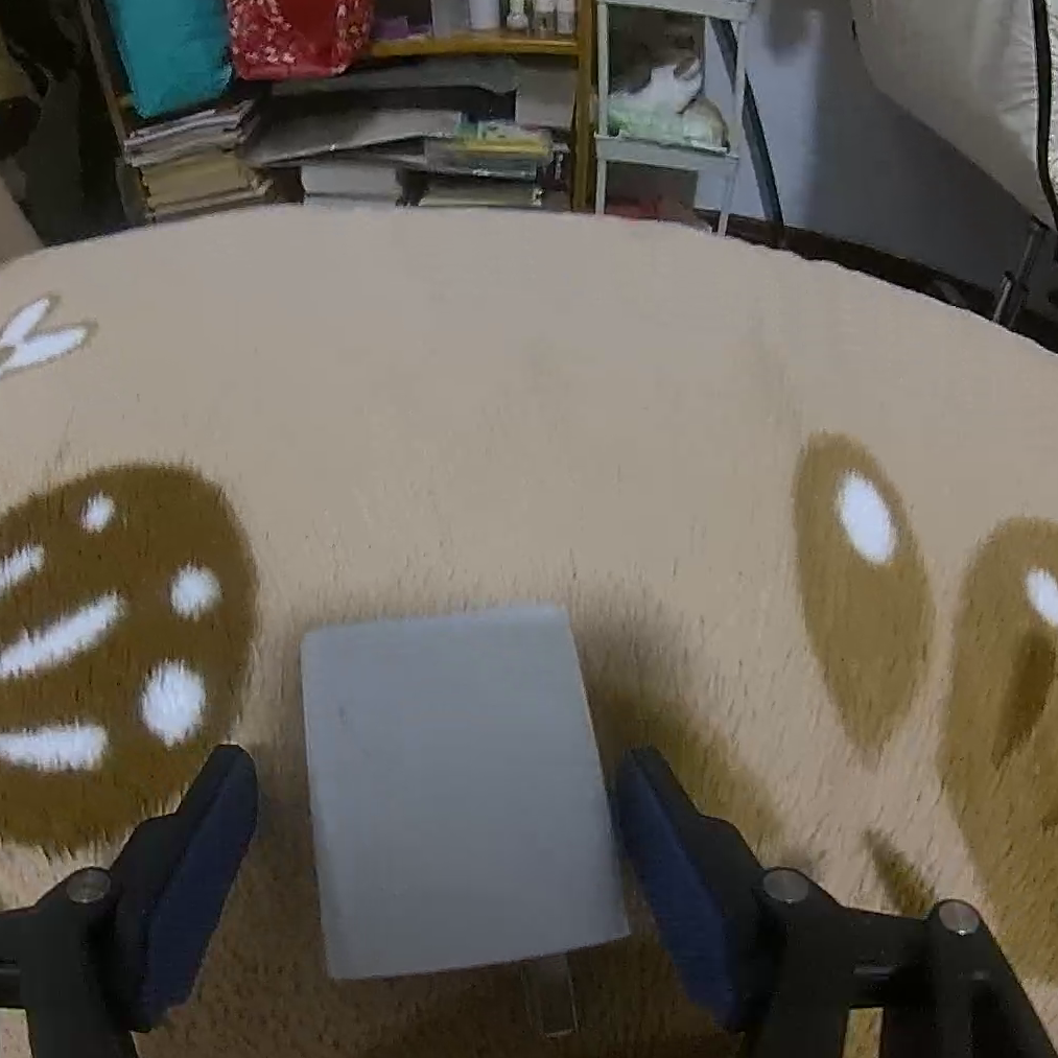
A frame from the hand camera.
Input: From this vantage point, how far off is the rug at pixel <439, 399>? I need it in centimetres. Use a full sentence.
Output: The z-distance from the camera to the rug at pixel <439, 399> is 18.6 cm.
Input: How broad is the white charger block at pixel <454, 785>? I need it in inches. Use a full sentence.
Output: Edge to edge, the white charger block at pixel <454, 785> spans 1.9 in.
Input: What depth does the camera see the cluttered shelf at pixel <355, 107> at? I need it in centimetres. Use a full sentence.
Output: The distance from the camera to the cluttered shelf at pixel <355, 107> is 73.6 cm.
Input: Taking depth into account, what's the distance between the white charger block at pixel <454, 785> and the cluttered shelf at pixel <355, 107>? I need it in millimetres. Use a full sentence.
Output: The white charger block at pixel <454, 785> and the cluttered shelf at pixel <355, 107> are 976 mm apart.
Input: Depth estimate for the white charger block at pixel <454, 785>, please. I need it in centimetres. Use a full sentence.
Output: Seen from the camera, the white charger block at pixel <454, 785> lies at a depth of 10.0 cm.
